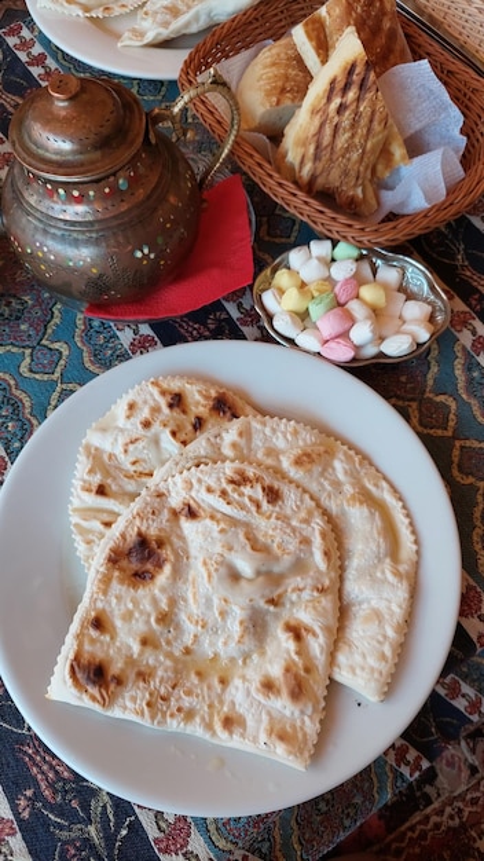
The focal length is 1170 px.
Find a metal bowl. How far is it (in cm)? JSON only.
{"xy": [409, 286], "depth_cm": 76.6}
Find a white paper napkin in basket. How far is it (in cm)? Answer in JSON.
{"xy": [414, 127], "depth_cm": 80.0}
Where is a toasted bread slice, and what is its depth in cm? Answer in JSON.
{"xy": [340, 131], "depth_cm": 74.5}
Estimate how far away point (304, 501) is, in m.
0.663
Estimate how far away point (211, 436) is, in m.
0.685
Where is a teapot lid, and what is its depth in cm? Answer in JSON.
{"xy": [77, 128], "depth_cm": 65.3}
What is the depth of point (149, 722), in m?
0.626
